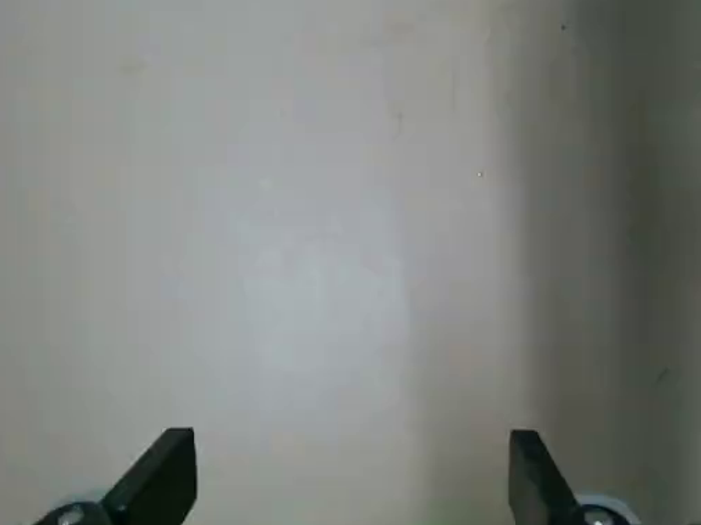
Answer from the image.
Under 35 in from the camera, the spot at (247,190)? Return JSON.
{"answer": true}
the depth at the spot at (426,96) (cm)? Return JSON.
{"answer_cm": 55.6}
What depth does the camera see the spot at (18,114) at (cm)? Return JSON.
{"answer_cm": 61.5}
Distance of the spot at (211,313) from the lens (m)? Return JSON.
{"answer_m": 0.642}
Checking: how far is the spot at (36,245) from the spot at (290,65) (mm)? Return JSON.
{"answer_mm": 366}
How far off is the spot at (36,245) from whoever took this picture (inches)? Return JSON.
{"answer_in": 25.6}
